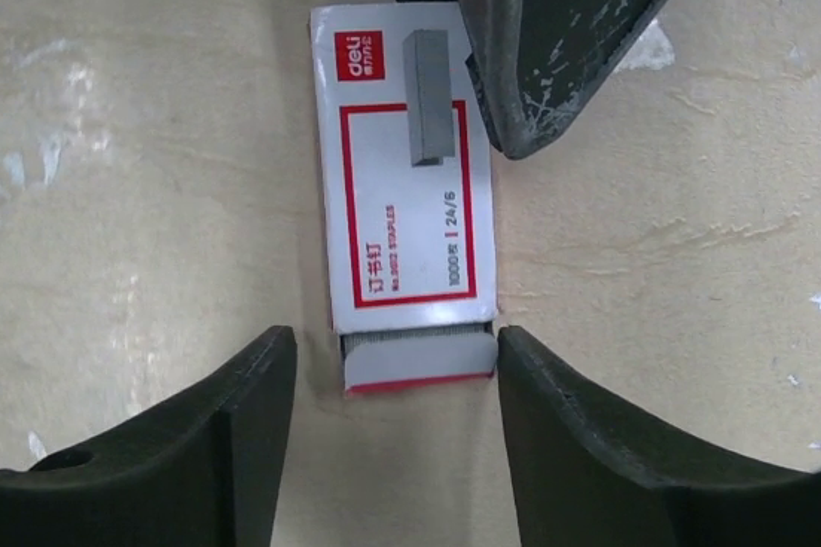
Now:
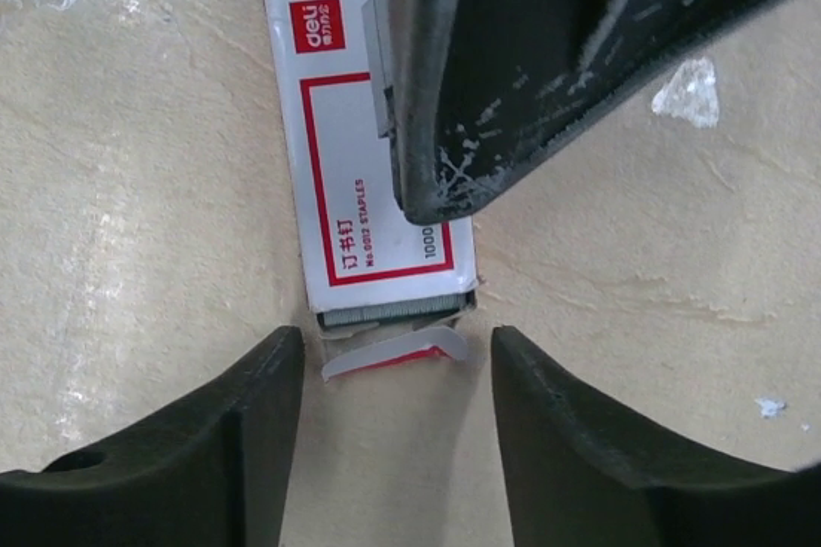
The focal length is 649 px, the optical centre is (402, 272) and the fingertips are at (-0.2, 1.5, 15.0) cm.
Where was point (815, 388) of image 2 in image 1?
out of view
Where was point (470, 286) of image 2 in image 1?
[491, 315]
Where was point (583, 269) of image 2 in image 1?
[602, 239]
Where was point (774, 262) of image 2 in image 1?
[777, 165]
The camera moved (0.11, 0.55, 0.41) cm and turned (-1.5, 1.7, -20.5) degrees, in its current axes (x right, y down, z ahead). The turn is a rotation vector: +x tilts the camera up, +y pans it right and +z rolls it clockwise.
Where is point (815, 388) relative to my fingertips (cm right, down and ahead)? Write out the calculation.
Match in image 1: out of view, so can't triangulate
Depth by eye ≈ 17.1 cm
Right of the camera ≈ 11.1 cm
Down from the camera ≈ 3.1 cm
From the fingertips = (right, down, depth) − fingertips = (11.1, 3.1, 17.1) − (-0.2, 1.5, 15.0) = (11.3, 1.6, 2.1) cm
Is that point where the fingertips would close? no
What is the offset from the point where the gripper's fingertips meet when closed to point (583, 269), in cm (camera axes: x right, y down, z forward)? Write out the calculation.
Match in image 1: (602, 239)
Lens distortion: small
Corrected for the turn = (602, 239) rotated by (1.5, -1.7, 20.5) degrees = (583, 291)
Shift in y = 291 − 269 = 22 px
Pixels from centre = 291 − 272 = 19 px
Depth = (focal length × move down − pixels from centre × move ahead) ÷ shift = (649 × 0.55 − 19 × 0.41) ÷ 22 = (356.95 − 7.79) ÷ 22 = 349.16 ÷ 22 = 15.9 cm
Right of the camera = (x − centre x) × depth ÷ focal length = (583 − 402) × 15.9 ÷ 649 = 4.4 cm
Down from the camera = (y − centre y) × depth ÷ focal length = (269 − 272) × 15.9 ÷ 649 = -0.1 cm
From the fingertips = (right, down, depth) − fingertips = (4.4, -0.1, 15.9) − (-0.2, 1.5, 15.0) = (4.6, -1.6, 0.9) cm
Is that point where the fingertips would close? no
